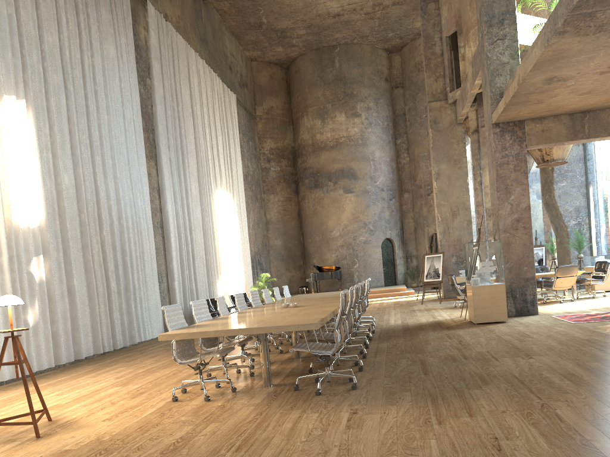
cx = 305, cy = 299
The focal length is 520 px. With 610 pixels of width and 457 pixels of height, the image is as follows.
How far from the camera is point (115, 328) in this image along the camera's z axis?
1061 centimetres

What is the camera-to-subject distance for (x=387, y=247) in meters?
24.9

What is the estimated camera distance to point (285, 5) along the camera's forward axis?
1998 cm

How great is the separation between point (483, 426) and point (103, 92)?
1052 cm

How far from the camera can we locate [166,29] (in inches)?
574

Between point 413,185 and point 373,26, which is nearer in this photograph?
point 373,26

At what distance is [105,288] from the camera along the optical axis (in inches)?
407

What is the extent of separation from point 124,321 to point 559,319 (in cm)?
850

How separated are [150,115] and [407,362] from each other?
10.3 metres

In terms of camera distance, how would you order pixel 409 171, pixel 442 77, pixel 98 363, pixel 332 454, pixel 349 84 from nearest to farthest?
1. pixel 332 454
2. pixel 98 363
3. pixel 442 77
4. pixel 349 84
5. pixel 409 171

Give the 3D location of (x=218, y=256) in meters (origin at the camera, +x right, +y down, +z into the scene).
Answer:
(-2.86, -1.40, 17.26)

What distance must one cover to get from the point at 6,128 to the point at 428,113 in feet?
43.0

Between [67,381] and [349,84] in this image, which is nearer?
[67,381]

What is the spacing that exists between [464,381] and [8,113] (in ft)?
25.6

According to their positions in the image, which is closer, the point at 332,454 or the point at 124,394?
the point at 332,454

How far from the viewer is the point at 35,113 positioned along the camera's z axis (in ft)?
28.6

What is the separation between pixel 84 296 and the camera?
9679mm

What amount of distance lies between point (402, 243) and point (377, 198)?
265cm

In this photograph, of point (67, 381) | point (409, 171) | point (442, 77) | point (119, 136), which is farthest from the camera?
point (409, 171)

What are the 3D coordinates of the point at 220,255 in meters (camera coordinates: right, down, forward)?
(-2.84, -1.46, 17.51)

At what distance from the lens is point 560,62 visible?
289 inches

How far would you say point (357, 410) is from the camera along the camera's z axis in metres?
4.53

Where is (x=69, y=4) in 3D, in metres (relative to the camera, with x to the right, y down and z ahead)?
(-4.50, -5.66, 10.03)
